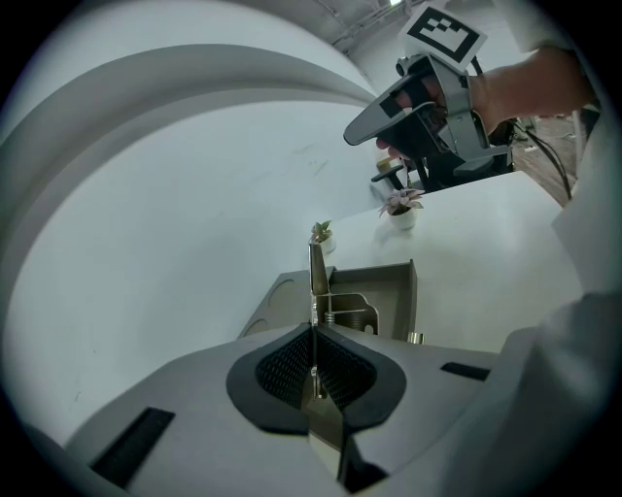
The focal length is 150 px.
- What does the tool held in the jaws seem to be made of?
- It seems to be made of shiny metal.
- What is the depth value of the container @ (x=399, y=295)? Answer in inches.
- 7.6 inches.
- quick q: the spot at pixel (x=383, y=168) under 100 inches from the cam?
- Yes.
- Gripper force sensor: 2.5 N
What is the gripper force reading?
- 2.5 N
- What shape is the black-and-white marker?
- Square
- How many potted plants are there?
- There are two potted plants.
